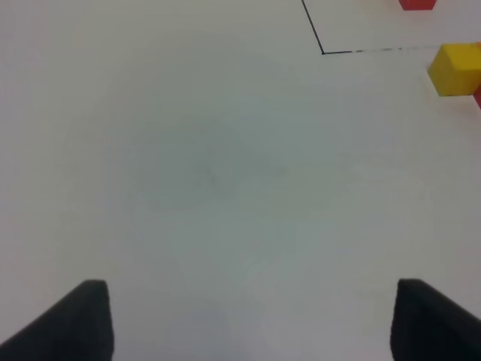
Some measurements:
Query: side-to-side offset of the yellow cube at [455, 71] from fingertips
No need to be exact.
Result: 211 mm to the right
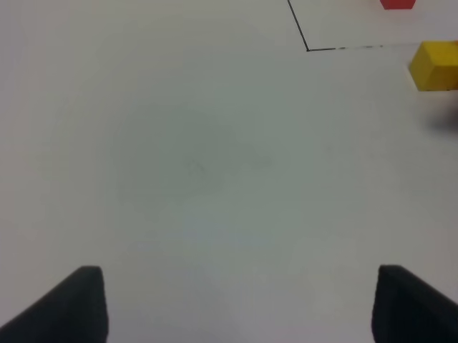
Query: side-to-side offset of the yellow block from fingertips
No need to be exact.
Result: 211 mm to the right
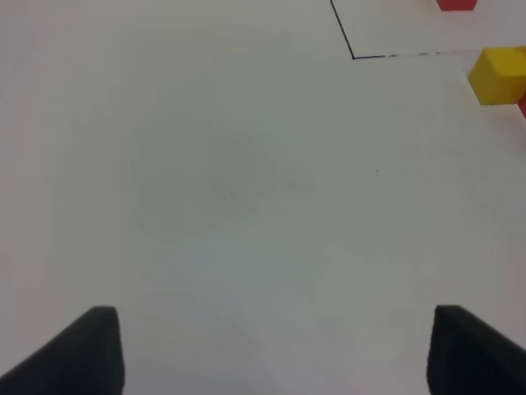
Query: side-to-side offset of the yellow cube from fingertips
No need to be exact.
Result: 211 mm to the right
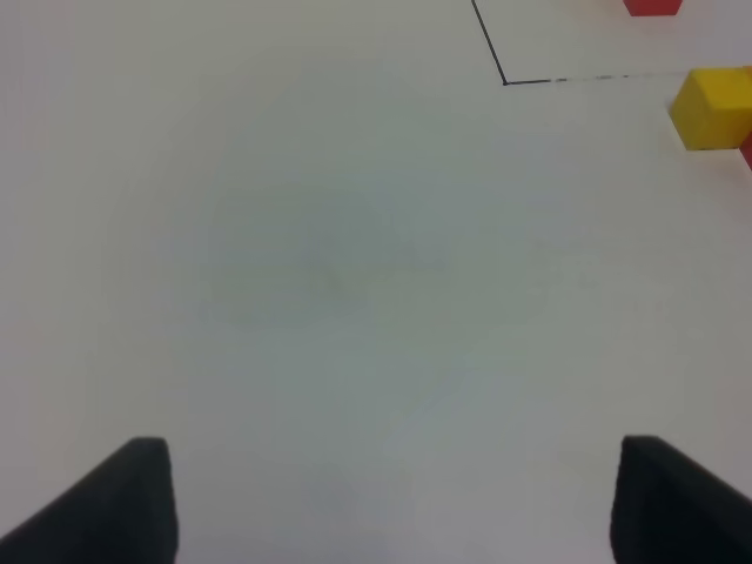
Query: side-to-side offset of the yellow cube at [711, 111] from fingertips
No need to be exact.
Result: 211 mm to the right
